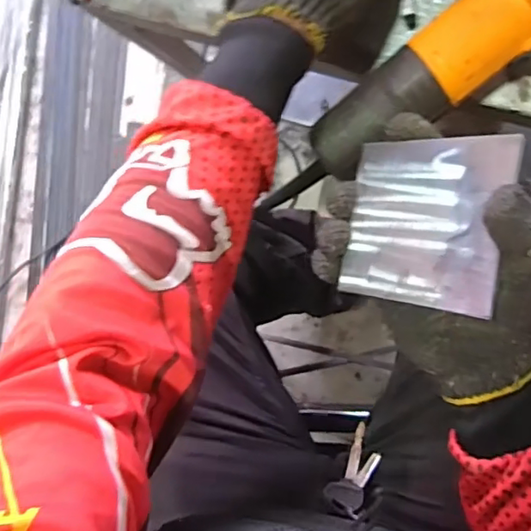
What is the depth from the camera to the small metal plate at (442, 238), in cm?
34.8
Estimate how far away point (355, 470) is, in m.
0.47
